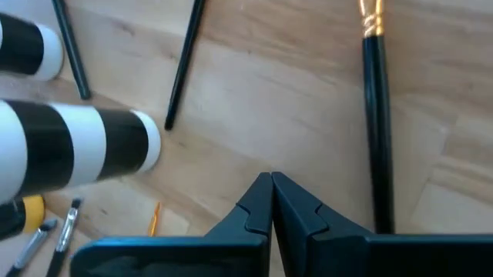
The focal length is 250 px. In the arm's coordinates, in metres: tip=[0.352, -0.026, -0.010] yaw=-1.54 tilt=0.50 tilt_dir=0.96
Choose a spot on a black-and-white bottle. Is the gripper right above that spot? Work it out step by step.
Black-and-white bottle: at (77, 150)
Where the gripper would land: (277, 181)
Gap right in the picture ≈ -0.061 m
Gap up in the picture ≈ 0.016 m
Picture right, in the arm's axes = (cos(yaw), sin(yaw)) = (cos(-1.54), sin(-1.54)) = (0.031, -1.000)
Picture up, in the arm's axes = (-sin(yaw), cos(yaw)) = (1.000, 0.031)
Move = gap right × picture right + gap up × picture up = -0.061 × (0.031, -1.000) + 0.016 × (1.000, 0.031) = (0.014, 0.061) m
Target = tip + move = (0.352, -0.026) + (0.014, 0.061) = (0.366, 0.035) m
Distance to move = √(0.014² + 0.061²) = 0.063 m
Lined up (within 0.02 m)? 0.063 ≥ 0.02, so no
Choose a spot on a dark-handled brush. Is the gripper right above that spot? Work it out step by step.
Dark-handled brush: at (378, 131)
Where the gripper would land: (277, 181)
Gap right in the picture ≈ 0.039 m
Gap up in the picture ≈ 0.023 m
Picture right, in the arm's axes = (cos(yaw), sin(yaw)) = (cos(-1.54), sin(-1.54)) = (0.031, -1.000)
Picture up, in the arm's axes = (-sin(yaw), cos(yaw)) = (1.000, 0.031)
Move = gap right × picture right + gap up × picture up = 0.039 × (0.031, -1.000) + 0.023 × (1.000, 0.031) = (0.024, -0.038) m
Target = tip + move = (0.352, -0.026) + (0.024, -0.038) = (0.376, -0.064) m
Distance to move = √(0.024² + (-0.038)²) = 0.045 m
Lined up (within 0.02 m)? 0.045 ≥ 0.02, so no
